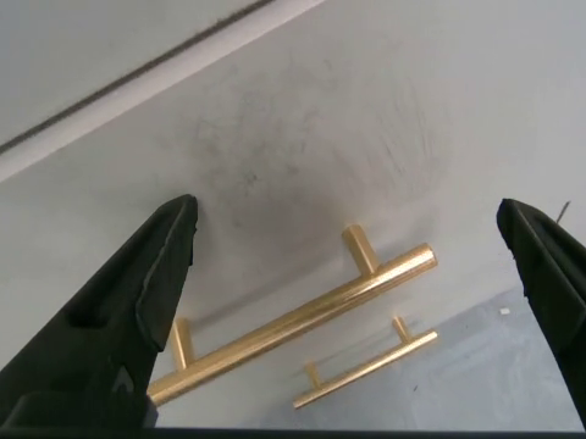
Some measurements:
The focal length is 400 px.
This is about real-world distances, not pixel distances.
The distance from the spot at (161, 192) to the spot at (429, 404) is 54.1 cm.
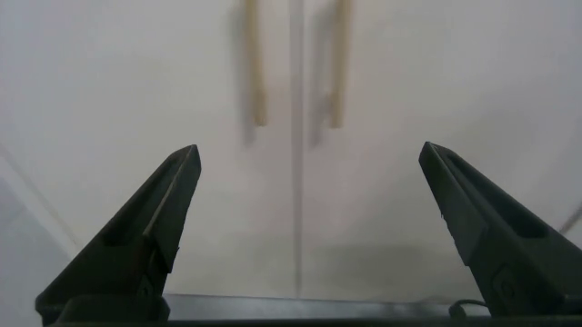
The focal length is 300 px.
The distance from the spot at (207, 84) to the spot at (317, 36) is 12.1 cm.
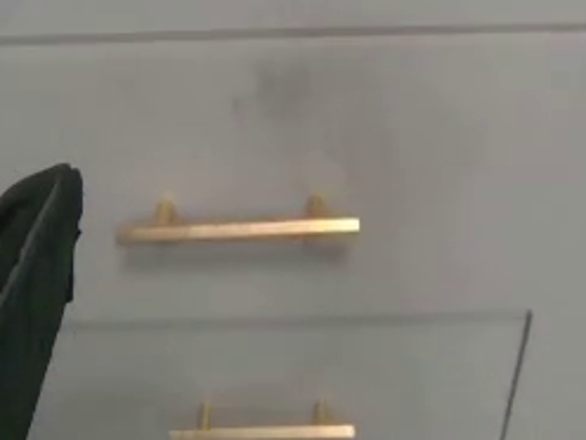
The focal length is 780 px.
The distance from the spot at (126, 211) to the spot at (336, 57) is 17.4 cm.
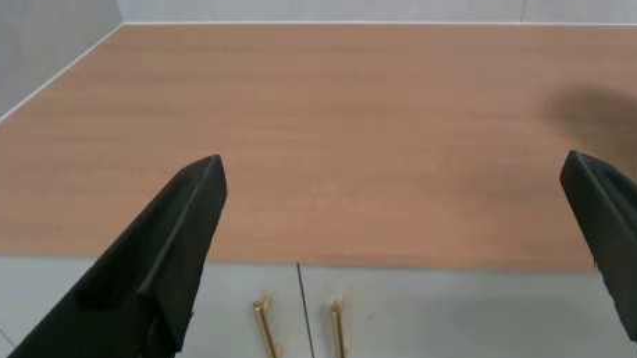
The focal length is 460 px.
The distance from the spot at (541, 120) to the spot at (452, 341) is 30.4 cm.
